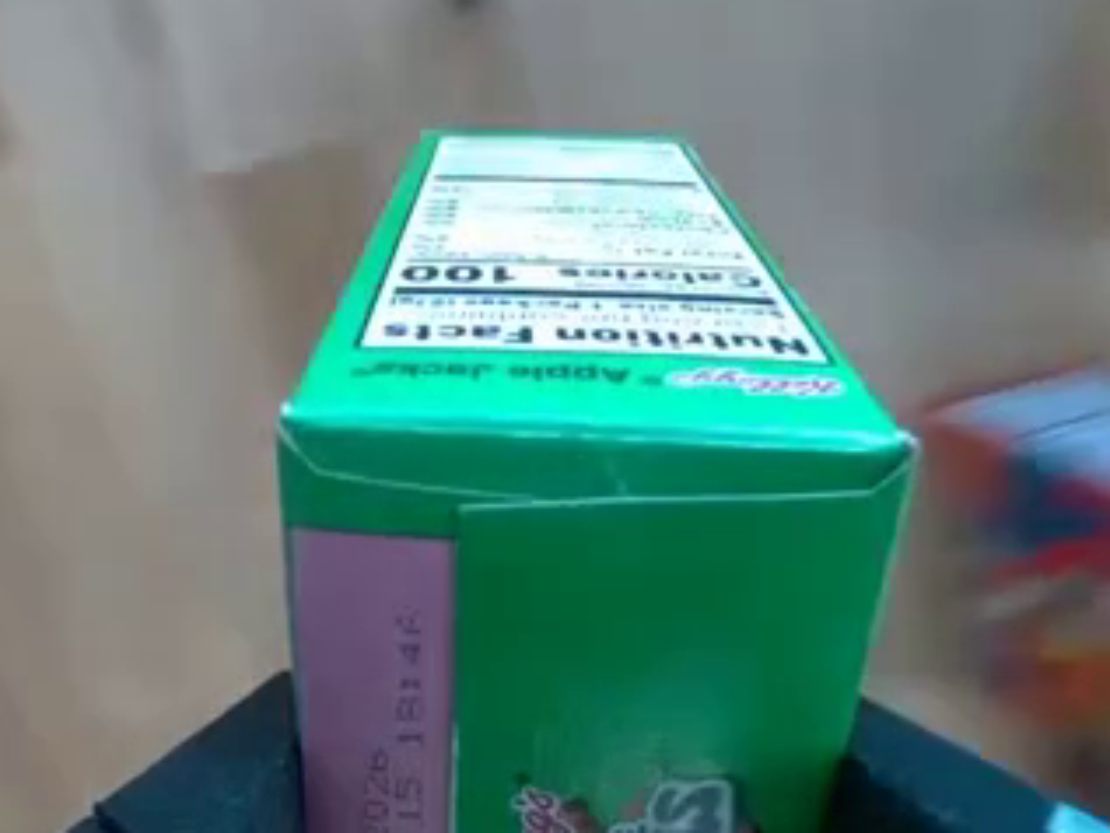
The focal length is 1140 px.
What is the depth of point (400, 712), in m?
0.08
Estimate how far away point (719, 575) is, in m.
0.07
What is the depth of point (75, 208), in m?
0.29
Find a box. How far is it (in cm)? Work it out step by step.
Location: (597, 453)
Edges: (294, 619), (871, 635)
Apparent size = sqrt((871 - 294)^2 + (635 - 619)^2) = 577 px
True size: about 3.9 cm
Distance from the camera = focal length * true size / apparent size = 1140 * 3.9 / 577 = 7.7 cm
